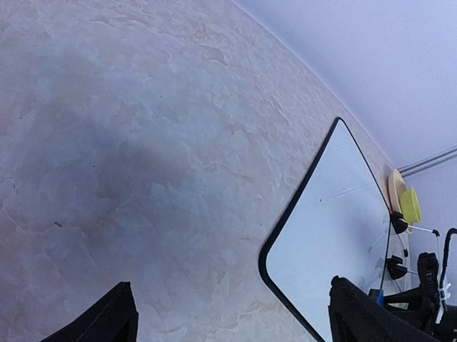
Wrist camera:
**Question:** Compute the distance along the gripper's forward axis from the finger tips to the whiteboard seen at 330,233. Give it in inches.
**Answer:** 7.7 in

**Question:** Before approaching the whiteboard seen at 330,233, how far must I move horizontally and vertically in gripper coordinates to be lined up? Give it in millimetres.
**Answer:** right 144 mm, down 136 mm

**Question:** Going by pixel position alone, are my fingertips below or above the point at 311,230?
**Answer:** below

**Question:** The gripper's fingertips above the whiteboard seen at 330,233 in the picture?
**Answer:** no

